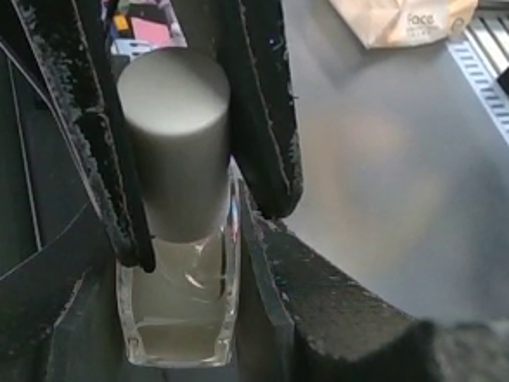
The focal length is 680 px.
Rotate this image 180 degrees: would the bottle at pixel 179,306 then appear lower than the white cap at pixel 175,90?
no
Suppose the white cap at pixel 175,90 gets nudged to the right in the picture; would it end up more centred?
yes
